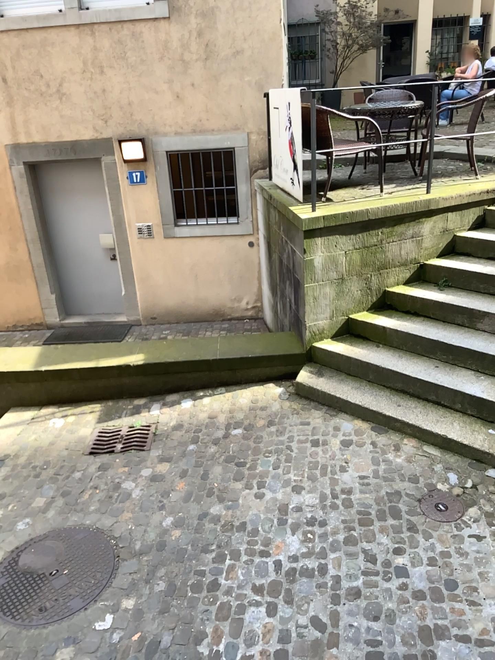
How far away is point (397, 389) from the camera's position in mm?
4355

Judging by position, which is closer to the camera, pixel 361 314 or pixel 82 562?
pixel 82 562

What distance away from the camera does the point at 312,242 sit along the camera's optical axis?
4.57 metres

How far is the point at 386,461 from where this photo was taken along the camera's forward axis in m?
3.76

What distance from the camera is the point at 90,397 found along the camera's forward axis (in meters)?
4.93

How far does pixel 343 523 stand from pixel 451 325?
2038 millimetres

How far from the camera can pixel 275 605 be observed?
9.23 feet

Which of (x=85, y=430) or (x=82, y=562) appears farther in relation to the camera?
(x=85, y=430)

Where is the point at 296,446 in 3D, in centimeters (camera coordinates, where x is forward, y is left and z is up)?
(406, -37, -91)

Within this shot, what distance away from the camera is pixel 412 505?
3.35 m

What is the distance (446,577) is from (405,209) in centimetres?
296

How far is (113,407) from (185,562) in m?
1.98

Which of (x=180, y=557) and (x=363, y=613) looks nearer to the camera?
(x=363, y=613)

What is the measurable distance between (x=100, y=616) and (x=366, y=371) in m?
2.65

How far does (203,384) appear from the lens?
493 cm

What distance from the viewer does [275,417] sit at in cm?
443

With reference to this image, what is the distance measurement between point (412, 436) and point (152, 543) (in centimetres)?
195

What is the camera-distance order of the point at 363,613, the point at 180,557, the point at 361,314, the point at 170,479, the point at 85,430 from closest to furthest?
the point at 363,613, the point at 180,557, the point at 170,479, the point at 85,430, the point at 361,314

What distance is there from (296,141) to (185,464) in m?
2.87

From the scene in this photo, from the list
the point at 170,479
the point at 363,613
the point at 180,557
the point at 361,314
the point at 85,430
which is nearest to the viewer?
the point at 363,613

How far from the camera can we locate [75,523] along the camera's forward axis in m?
3.51

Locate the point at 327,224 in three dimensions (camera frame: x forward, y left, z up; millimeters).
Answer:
(4535, -667, 811)

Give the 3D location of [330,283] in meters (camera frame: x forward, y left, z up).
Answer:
(4.70, -0.71, 0.33)
